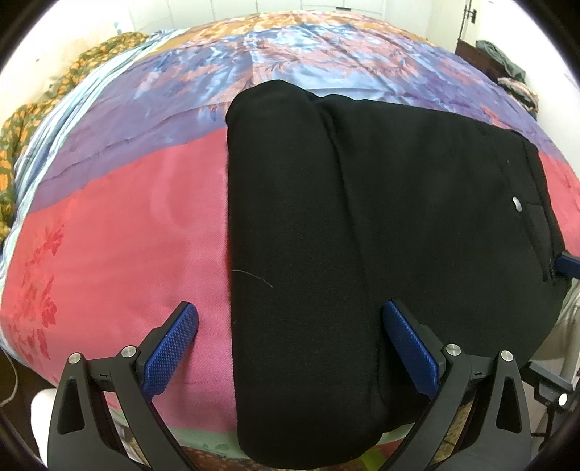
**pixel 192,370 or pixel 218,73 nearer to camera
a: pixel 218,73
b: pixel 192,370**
b

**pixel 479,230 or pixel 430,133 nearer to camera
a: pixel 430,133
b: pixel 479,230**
b

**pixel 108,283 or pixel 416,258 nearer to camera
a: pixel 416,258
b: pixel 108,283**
a

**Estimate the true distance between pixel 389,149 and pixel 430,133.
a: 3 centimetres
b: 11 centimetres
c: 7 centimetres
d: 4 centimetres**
d

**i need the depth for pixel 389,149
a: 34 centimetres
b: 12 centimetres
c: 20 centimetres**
b

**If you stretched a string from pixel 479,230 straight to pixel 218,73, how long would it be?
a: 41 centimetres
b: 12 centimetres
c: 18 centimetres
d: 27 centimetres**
a

